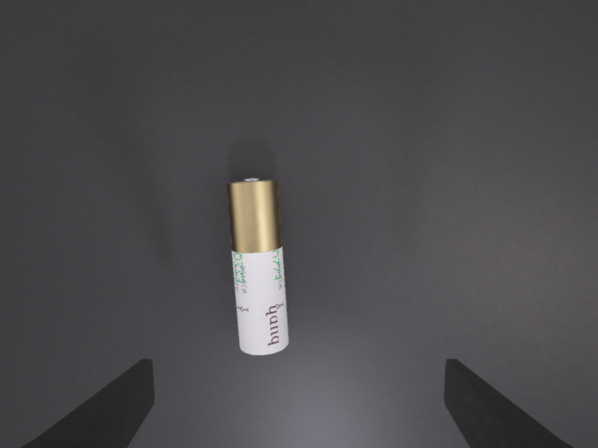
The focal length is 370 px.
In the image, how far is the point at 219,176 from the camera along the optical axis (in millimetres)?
161

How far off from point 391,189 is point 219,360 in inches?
4.35

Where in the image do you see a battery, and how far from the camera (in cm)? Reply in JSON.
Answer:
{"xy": [257, 265], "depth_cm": 14.4}

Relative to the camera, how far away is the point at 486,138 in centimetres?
16.1

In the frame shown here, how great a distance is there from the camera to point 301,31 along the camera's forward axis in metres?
0.154

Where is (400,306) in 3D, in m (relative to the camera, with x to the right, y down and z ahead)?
(0.047, 0.038, 0.169)

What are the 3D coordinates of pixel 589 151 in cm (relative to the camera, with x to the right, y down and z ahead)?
(12.8, -3.2, 16.3)

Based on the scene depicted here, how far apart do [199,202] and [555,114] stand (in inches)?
6.30

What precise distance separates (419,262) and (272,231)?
2.76 inches

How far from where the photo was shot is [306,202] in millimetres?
163

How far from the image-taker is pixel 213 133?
15.8 centimetres

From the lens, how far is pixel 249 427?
174mm

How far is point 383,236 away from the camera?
0.165 metres

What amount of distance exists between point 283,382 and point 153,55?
0.156 meters

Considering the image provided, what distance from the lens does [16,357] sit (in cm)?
16.8
